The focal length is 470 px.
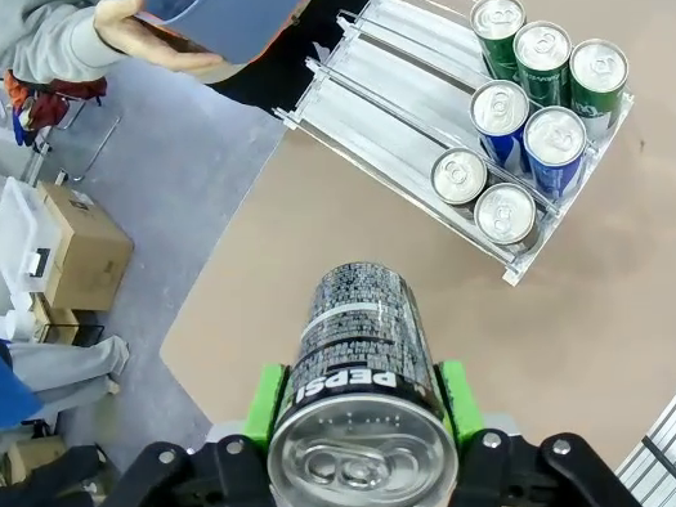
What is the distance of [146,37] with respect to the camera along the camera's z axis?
0.384 meters

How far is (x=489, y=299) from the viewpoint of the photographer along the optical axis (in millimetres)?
488

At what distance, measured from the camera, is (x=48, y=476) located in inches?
68.16

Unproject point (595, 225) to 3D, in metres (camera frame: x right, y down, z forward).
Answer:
(0.274, -0.028, 0.441)

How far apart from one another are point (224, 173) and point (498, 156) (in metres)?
1.586

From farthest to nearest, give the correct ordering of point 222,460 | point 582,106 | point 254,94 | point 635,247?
point 254,94 > point 635,247 > point 582,106 > point 222,460

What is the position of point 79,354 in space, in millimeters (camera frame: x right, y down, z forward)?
(-1150, 450, 1803)

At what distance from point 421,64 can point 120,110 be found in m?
2.254

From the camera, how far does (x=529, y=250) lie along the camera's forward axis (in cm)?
46.3

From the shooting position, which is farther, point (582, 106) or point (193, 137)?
point (193, 137)

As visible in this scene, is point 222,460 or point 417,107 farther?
point 417,107

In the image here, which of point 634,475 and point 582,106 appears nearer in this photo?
point 582,106

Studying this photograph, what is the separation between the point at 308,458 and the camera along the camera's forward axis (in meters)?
0.106

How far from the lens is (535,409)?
451 mm

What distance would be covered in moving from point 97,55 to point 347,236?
37.0cm

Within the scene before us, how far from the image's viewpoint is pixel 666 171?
15.98 inches

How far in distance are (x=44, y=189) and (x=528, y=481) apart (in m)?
2.394

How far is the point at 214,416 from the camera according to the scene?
651mm

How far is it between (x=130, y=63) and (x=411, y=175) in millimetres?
2410

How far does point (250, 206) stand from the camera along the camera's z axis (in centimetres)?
65.1

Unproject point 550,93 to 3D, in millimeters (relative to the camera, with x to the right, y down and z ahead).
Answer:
(198, -150, 384)

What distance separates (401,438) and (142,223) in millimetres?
2192

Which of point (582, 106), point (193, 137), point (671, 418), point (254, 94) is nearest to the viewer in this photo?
point (582, 106)
